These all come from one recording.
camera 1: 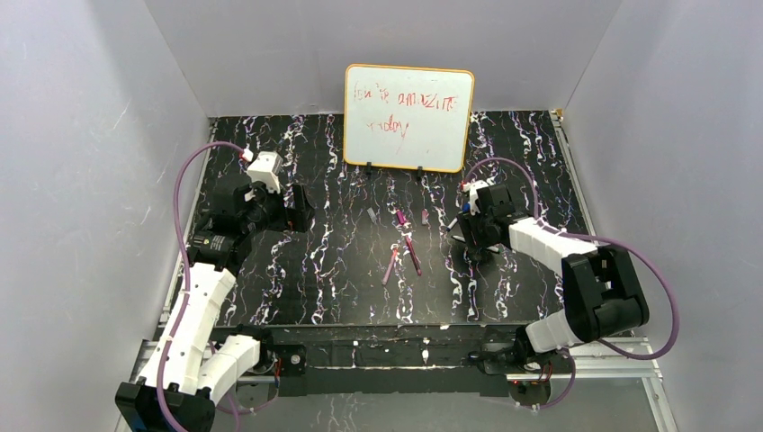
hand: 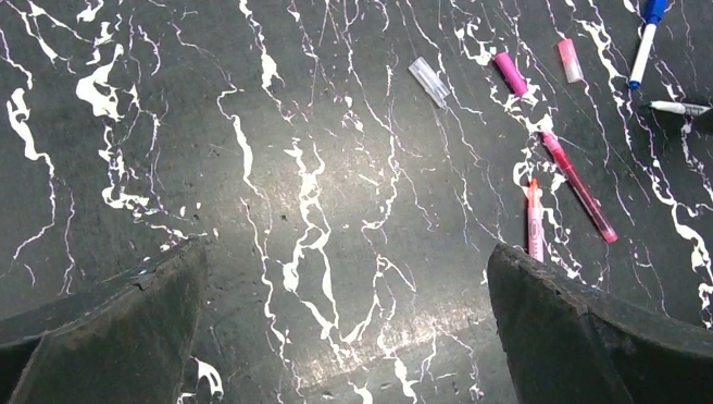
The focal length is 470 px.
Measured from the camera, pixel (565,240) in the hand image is 412 millimeters away.
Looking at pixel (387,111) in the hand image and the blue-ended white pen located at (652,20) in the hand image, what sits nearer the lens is pixel (387,111) in the hand image.
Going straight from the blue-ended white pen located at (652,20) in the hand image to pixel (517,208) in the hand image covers 248 millimeters.
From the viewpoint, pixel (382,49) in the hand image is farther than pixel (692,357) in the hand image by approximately 334 millimeters.
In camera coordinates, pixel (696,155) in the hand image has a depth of 460 millimeters.
